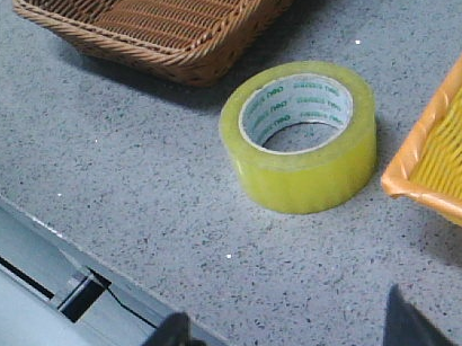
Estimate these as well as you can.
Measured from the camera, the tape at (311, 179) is 0.367 meters away.
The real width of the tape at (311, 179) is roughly 0.105 meters.
